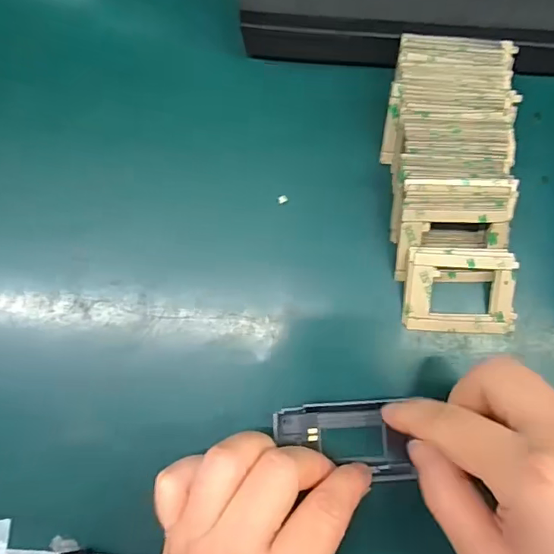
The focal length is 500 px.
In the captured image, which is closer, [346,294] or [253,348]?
[253,348]

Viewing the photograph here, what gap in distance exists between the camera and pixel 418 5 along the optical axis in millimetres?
253

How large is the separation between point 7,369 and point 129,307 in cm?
6.7

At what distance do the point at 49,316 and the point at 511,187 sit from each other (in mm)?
235

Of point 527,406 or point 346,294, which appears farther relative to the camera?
point 346,294

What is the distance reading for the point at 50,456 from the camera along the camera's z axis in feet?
0.835

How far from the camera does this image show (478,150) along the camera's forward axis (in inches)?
9.24

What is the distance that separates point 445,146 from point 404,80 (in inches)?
1.50

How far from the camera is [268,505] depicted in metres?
0.192

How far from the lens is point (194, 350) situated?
258mm

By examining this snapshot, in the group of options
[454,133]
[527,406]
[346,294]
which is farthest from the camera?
[346,294]

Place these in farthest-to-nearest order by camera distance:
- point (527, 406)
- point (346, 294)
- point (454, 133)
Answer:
1. point (346, 294)
2. point (454, 133)
3. point (527, 406)

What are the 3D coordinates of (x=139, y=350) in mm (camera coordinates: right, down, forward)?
(-68, 37, 257)

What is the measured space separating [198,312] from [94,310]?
0.170ft

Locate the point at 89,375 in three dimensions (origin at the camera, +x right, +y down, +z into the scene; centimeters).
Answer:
(-9.2, 4.9, 25.7)

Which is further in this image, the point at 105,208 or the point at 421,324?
the point at 105,208

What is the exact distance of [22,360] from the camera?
0.261 metres

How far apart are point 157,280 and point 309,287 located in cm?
9.2

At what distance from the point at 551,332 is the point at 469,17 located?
6.57 inches

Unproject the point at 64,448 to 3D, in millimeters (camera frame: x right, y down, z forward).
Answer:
(-104, 85, 255)

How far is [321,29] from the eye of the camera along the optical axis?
0.252 meters

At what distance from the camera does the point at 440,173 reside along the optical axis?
0.767ft

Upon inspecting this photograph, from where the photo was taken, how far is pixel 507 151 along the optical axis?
23.6cm
